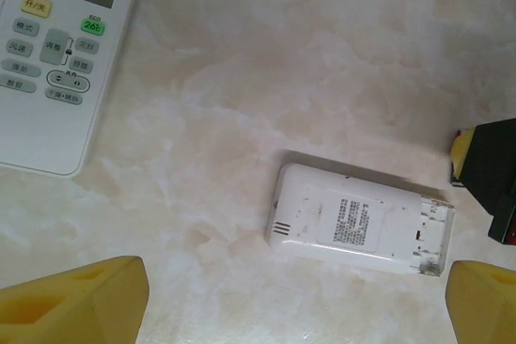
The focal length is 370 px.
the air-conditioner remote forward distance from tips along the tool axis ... 11.5cm.
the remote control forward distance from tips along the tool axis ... 11.3cm.
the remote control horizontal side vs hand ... Right.
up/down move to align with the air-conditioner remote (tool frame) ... Up 4.0cm.
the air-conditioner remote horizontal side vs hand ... Left.
